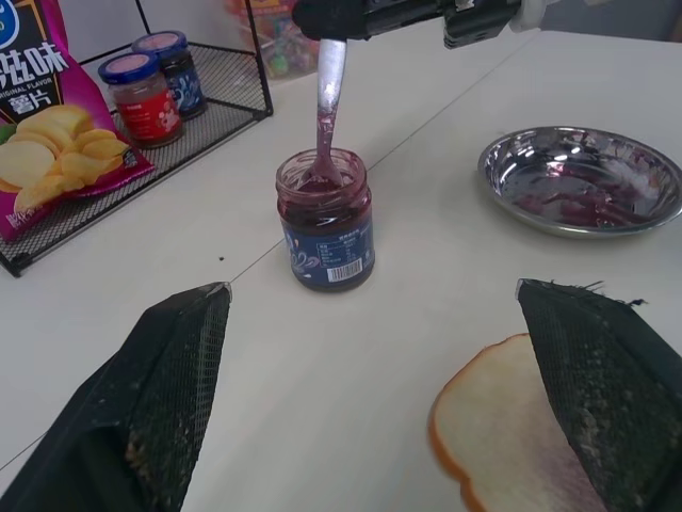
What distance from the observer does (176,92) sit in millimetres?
459

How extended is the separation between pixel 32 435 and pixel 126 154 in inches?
9.72

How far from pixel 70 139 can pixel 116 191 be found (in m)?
0.065

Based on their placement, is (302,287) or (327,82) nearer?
(327,82)

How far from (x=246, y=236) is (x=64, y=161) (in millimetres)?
159

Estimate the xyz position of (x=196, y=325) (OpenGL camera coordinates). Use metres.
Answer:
(-0.027, -0.012, -0.078)

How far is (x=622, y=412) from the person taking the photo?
2.61 inches

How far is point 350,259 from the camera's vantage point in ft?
0.839

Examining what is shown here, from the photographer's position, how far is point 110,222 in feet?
1.178

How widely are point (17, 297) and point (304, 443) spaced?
24.6cm

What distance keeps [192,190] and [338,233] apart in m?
0.200

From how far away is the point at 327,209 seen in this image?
9.10 inches

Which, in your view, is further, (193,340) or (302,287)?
(302,287)

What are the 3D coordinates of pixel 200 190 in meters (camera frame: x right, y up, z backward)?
(-0.127, 0.062, -0.381)

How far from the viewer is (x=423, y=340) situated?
0.244 m

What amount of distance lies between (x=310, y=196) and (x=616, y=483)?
183 mm

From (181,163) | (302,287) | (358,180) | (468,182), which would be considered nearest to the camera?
(358,180)

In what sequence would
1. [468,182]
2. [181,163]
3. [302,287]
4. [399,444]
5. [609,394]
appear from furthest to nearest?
[181,163] → [468,182] → [302,287] → [399,444] → [609,394]

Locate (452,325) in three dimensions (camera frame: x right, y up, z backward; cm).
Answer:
(6.5, -4.0, -24.9)

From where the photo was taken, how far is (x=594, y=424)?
7.3 cm

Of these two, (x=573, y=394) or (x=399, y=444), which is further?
(x=399, y=444)

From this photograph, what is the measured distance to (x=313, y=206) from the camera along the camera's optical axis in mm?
229

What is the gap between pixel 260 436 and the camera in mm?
212
